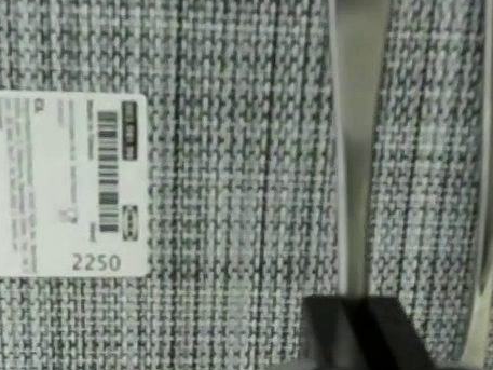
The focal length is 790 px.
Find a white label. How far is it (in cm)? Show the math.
Position in the image: (13, 183)
Endpoints: (14, 91), (14, 276)
Apparent size = 276 - 91 = 185 px
Actual size: about 4.5 cm
Distance from the camera = focal length * actual size / apparent size = 790 * 4.5 / 185 = 19.2 cm
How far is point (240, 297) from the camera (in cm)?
19.9
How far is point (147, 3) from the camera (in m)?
0.174
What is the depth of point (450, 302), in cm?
20.4
